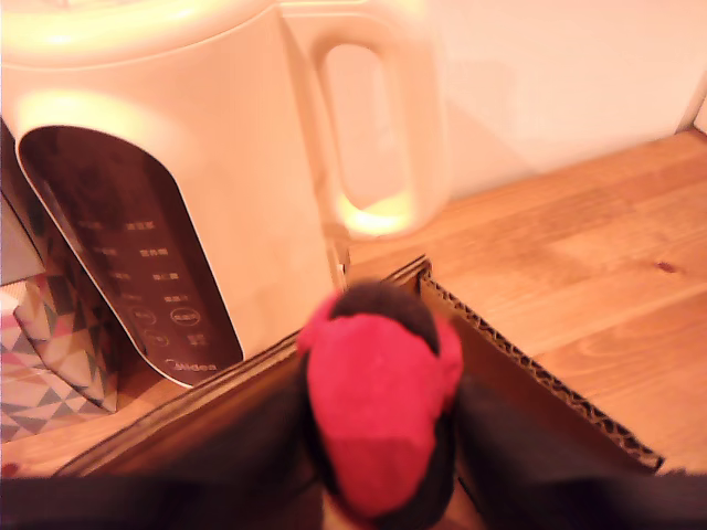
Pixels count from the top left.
The camera sees point <630, 125> at a depth of 0.506 metres.
Point <556, 167> sits 0.513 metres from the camera.
Measured point to point, point <33, 154> and point <259, 358> are 0.128 metres apart.
In camera coordinates, point <565, 106> has a depth of 0.462 metres.
